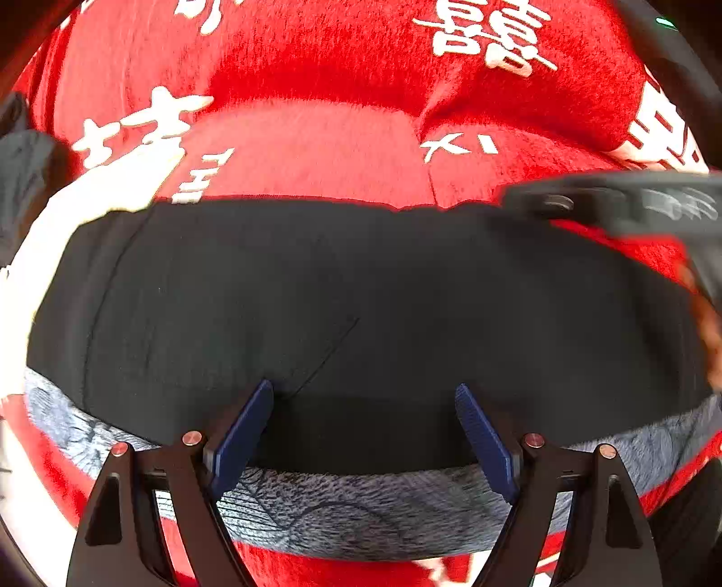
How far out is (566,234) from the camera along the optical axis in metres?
0.18

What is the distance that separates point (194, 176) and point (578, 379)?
0.34 m

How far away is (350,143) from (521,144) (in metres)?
0.22

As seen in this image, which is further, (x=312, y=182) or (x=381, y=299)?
(x=312, y=182)

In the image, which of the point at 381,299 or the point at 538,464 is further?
the point at 381,299

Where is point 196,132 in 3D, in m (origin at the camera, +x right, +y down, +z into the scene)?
(-0.213, -0.224, 0.257)

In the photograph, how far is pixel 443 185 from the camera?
240 millimetres

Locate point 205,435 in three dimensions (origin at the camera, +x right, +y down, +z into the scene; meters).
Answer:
(-0.051, 0.041, 0.072)

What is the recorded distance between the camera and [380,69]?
0.25m

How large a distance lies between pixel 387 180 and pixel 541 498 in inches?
9.25

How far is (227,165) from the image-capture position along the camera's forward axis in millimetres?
211

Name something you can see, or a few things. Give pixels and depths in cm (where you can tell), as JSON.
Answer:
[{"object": "black fabric pants", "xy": [361, 289], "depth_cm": 14.1}, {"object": "grey patterned strip", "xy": [343, 510]}]

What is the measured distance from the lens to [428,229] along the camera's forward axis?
16.3 centimetres

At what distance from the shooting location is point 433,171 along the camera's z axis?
25.5 cm

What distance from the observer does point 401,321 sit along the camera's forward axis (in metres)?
0.14

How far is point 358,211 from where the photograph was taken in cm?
16.4

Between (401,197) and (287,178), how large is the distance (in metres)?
0.10

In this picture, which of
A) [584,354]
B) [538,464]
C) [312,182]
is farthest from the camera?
[312,182]
